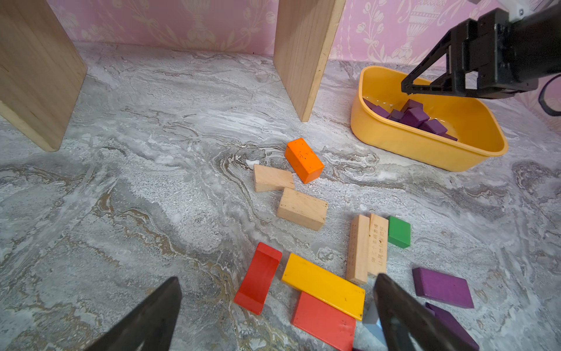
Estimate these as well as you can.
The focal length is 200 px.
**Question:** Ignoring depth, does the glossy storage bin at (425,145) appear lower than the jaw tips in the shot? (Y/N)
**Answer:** N

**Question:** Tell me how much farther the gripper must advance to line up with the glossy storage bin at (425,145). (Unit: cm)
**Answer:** 24.0 centimetres

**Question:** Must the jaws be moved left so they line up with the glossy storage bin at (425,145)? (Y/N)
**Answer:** N

